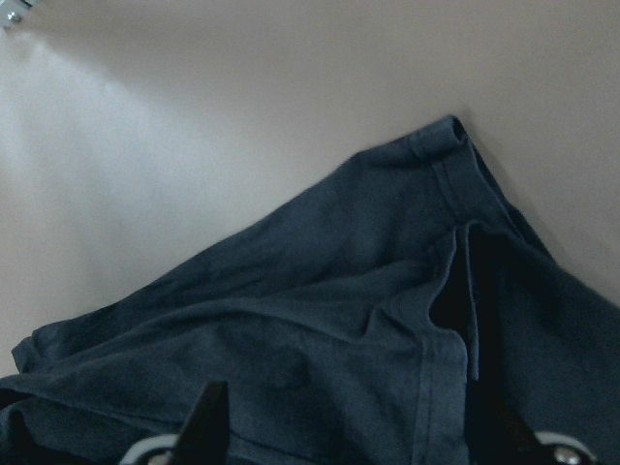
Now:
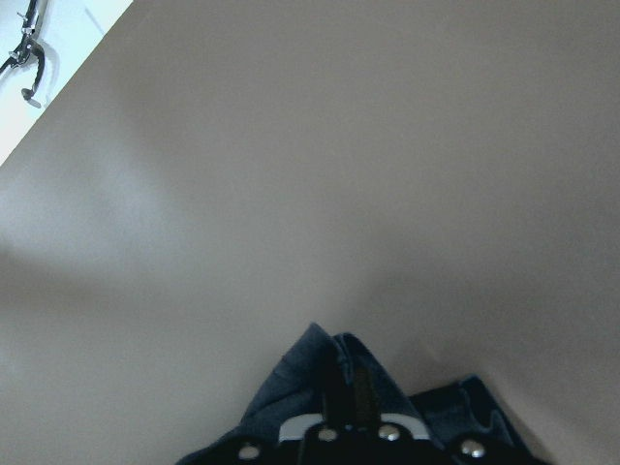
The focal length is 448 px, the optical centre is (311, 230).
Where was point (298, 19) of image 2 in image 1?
out of view
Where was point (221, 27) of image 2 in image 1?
out of view
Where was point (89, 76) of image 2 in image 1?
out of view
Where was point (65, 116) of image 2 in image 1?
out of view
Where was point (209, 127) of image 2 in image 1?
out of view
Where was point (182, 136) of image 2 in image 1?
out of view
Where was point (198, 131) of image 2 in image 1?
out of view
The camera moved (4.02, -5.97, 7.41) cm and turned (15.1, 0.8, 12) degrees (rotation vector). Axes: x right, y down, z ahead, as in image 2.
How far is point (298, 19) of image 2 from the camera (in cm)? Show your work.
Match in image 1: out of view, so can't triangulate
Depth by eye ~ 30.8 cm
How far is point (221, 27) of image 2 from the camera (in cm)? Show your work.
Match in image 1: out of view, so can't triangulate
Depth by eye ~ 35.1 cm
